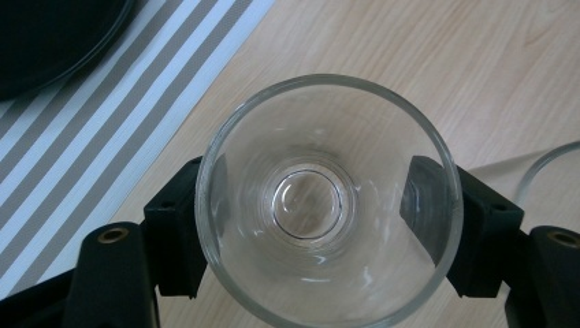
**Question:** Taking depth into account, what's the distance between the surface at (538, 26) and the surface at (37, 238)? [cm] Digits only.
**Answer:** 39.2

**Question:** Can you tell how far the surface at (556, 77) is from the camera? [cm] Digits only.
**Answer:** 21.0

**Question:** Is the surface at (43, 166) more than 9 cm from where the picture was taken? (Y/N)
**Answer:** Y.

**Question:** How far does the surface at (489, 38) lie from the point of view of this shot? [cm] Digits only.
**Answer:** 21.6

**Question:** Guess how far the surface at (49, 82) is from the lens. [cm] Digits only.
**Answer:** 20.2

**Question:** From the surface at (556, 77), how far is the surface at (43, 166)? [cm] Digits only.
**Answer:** 37.6

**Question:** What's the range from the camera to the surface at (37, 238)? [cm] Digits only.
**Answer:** 20.8

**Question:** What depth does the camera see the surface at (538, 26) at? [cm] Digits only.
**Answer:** 21.6

